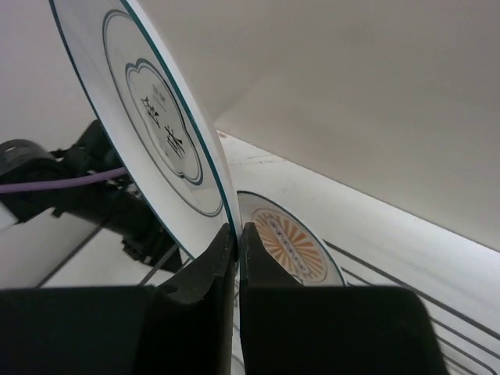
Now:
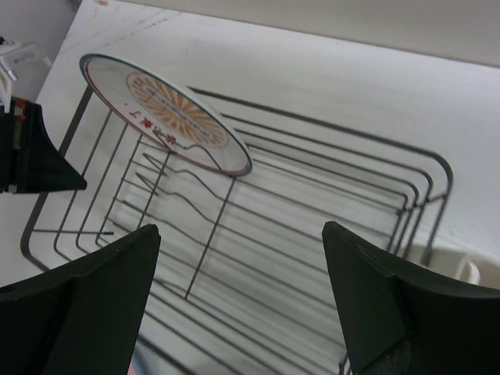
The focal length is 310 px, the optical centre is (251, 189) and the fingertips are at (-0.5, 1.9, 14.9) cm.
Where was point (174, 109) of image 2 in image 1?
[285, 242]
